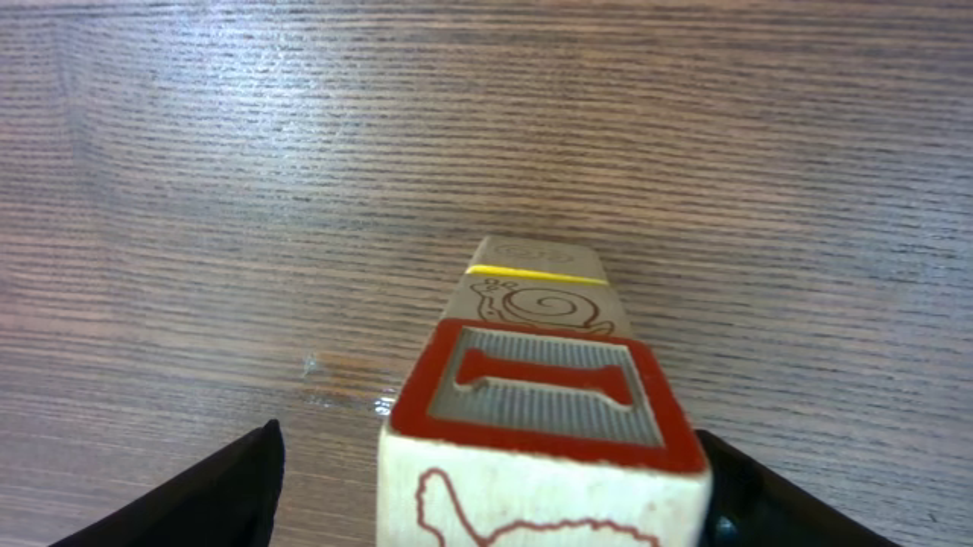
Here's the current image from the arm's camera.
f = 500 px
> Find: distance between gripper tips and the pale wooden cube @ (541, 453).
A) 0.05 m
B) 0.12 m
A) 0.05 m
